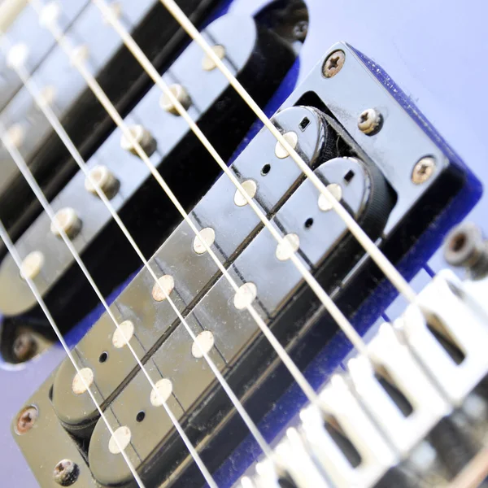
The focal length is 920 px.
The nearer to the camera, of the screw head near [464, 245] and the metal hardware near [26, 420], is the screw head.
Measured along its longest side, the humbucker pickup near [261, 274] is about 8.4 cm.
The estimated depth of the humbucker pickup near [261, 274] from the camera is 14.5 cm.
